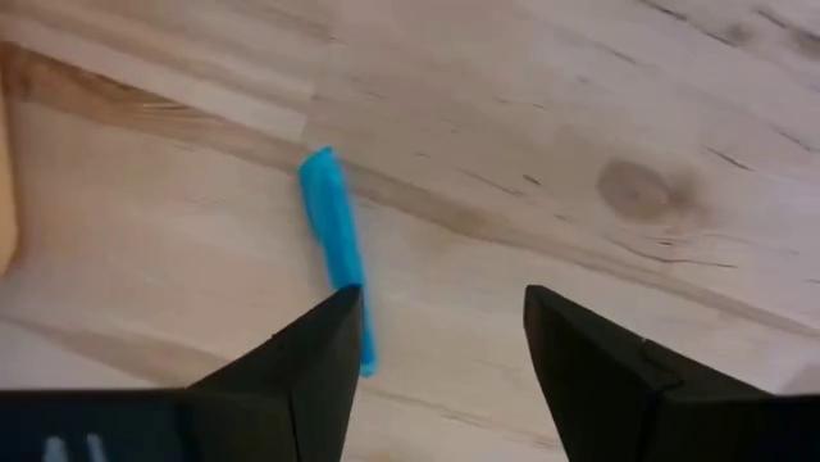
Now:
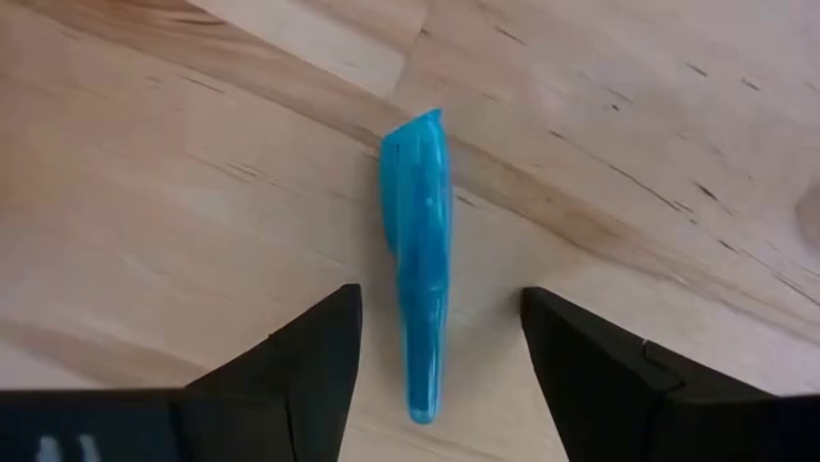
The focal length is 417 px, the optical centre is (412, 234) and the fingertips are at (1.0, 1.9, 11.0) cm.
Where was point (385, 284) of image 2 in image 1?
[319, 268]
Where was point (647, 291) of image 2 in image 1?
[515, 258]
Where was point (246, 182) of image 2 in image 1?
[213, 208]
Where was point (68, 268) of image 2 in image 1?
[97, 282]
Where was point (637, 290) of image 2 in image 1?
[507, 258]
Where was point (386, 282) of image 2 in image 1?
[319, 267]
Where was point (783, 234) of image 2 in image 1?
[598, 205]
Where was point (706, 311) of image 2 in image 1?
[564, 268]
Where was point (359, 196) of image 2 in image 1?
[292, 210]
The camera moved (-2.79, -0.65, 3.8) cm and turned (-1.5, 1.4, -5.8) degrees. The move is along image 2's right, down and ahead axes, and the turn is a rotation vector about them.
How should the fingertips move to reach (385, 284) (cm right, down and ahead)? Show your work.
In image 1: (319, 268)
Lens distortion: small
Corrected for the turn = (319, 268) rotated by (1.5, -1.4, 5.8) degrees = (306, 247)
Shift in x = 306 − 385 = -79 px
Pixels from centre = 306 − 412 = -106 px
Depth = (focal length × move right − pixels from centre × move ahead) ÷ shift = (417 × (-2.79) − (-106) × 3.8) ÷ (-79) = (-1163.43 − (-402.8)) ÷ (-79) = -760.63 ÷ (-79) = 9.6 cm
Right of the camera = (x − centre x) × depth ÷ focal length = (385 − 412) × 9.6 ÷ 417 = -0.6 cm
Down from the camera = (y − centre y) × depth ÷ focal length = (284 − 234) × 9.6 ÷ 417 = 1.2 cm
Offset = (right, down, depth) − fingertips = (-0.6, 1.2, 9.6) − (1.0, 1.9, 11.0) = (-1.6, -0.7, -1.4) cm
Would closing now pinch that exact spot? maybe
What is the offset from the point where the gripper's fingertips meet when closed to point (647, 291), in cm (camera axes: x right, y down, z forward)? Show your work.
In image 1: (515, 258)
Lens distortion: small
Corrected for the turn = (515, 258) rotated by (1.5, -1.4, 5.8) degrees = (502, 257)
Shift in x = 502 − 647 = -145 px
Pixels from centre = 502 − 412 = 90 px
Depth = (focal length × move right − pixels from centre × move ahead) ÷ shift = (417 × (-2.79) − 90 × 3.8) ÷ (-145) = (-1163.43 − 342) ÷ (-145) = -1505.43 ÷ (-145) = 10.4 cm
Right of the camera = (x − centre x) × depth ÷ focal length = (647 − 412) × 10.4 ÷ 417 = 5.9 cm
Down from the camera = (y − centre y) × depth ÷ focal length = (291 − 234) × 10.4 ÷ 417 = 1.4 cm
Offset = (right, down, depth) − fingertips = (5.9, 1.4, 10.4) − (1.0, 1.9, 11.0) = (4.9, -0.5, -0.6) cm
Would closing now pinch that exact spot? maybe
